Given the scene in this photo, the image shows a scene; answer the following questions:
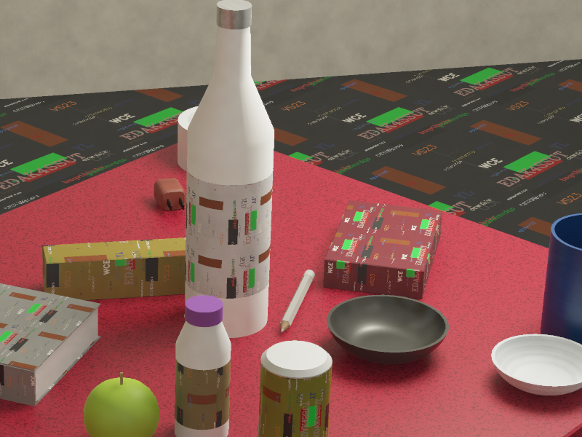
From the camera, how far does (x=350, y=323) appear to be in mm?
1718

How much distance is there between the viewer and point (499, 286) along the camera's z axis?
5.982 ft

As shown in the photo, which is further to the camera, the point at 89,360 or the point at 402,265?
the point at 402,265

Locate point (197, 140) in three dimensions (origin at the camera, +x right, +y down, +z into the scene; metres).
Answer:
(-0.081, -0.068, 1.642)

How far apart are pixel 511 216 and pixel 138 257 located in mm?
2064

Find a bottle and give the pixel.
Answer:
(230, 183)

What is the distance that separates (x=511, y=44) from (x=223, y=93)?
2.96m

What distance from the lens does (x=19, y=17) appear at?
4139mm

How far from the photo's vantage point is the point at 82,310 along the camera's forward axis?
167.3 cm

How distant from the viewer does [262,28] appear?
4.32 meters

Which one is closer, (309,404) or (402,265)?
(309,404)

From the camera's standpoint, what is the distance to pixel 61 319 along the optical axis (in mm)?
1657

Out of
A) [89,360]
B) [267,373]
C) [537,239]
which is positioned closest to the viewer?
[267,373]

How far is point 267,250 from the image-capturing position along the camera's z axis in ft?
5.57

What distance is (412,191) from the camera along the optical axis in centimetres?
383.0

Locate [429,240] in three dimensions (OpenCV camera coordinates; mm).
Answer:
(134, 21, 1840)

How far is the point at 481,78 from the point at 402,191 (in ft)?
2.32

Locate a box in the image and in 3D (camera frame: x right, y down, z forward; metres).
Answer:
[383,250], at (0.089, 0.030, 1.817)

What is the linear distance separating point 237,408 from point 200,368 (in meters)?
0.10
